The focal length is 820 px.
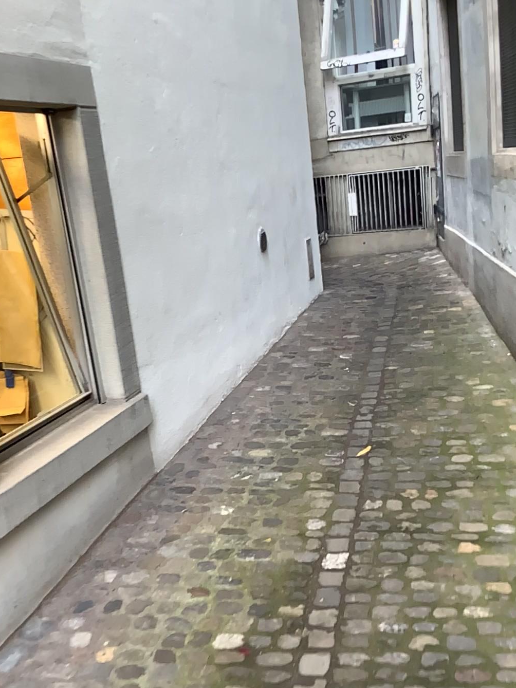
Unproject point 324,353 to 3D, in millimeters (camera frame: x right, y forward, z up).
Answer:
(395, 4912, -60)

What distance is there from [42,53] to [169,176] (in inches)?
42.3

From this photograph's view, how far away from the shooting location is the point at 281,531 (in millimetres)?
3001

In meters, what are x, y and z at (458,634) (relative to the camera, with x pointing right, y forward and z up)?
(0.57, 2.31, -0.83)

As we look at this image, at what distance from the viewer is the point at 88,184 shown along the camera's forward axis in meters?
3.25

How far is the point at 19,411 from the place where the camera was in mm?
2977

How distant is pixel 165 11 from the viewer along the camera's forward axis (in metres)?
3.97

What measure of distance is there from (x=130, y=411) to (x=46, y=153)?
3.52 ft

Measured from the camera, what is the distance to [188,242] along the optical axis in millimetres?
4108

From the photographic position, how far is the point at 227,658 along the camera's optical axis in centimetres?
235

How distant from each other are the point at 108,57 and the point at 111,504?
5.84ft

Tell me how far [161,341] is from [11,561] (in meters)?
1.36

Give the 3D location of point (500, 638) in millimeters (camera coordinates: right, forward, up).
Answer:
(683, 2274, -829)

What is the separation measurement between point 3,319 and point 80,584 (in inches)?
39.2

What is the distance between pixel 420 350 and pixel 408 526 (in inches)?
77.9

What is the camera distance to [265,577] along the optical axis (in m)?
2.72

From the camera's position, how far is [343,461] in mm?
3507

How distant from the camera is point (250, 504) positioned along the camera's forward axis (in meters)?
3.22
